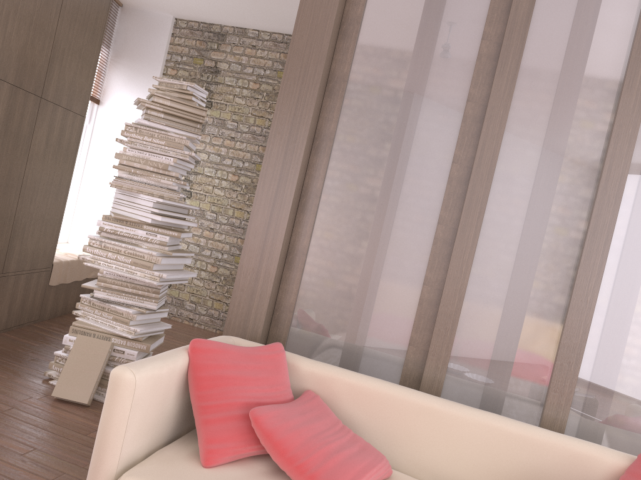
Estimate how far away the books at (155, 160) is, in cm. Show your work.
Edge pixels: (116, 152), (193, 166)
Actual size ~ 53.0 cm
Size in pixels = sqrt((193 - 116)**2 + (166 - 152)**2) = 78 px
Focal length ~ 560 px
Depth = focal length * actual size / size in pixels = 560 * 53.0 / 78 = 380.5 cm
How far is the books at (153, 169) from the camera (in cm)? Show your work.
Edge pixels: (118, 163), (183, 175)
Actual size ~ 44.3 cm
Size in pixels = sqrt((183 - 118)**2 + (175 - 163)**2) = 66 px
Depth = focal length * actual size / size in pixels = 560 * 44.3 / 66 = 375.9 cm
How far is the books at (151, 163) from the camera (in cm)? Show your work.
Edge pixels: (114, 156), (186, 174)
Actual size ~ 49.3 cm
Size in pixels = sqrt((186 - 114)**2 + (174 - 156)**2) = 74 px
Depth = focal length * actual size / size in pixels = 560 * 49.3 / 74 = 373.1 cm
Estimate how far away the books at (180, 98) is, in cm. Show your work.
Edge pixels: (154, 91), (205, 106)
Actual size ~ 35.2 cm
Size in pixels = sqrt((205 - 154)**2 + (106 - 91)**2) = 53 px
Depth = focal length * actual size / size in pixels = 560 * 35.2 / 53 = 371.9 cm
